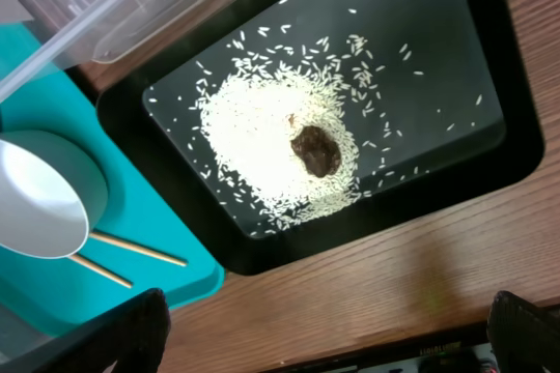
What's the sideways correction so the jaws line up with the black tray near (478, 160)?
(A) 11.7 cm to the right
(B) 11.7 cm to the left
(A)
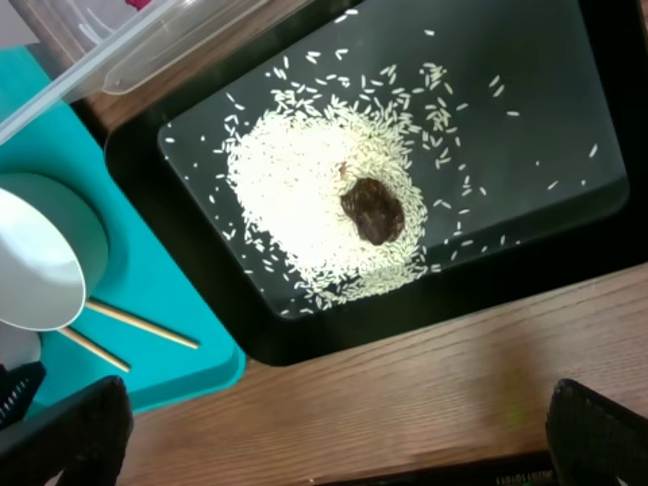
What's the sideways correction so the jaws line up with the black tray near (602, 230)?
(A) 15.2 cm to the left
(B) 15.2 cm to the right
(B)
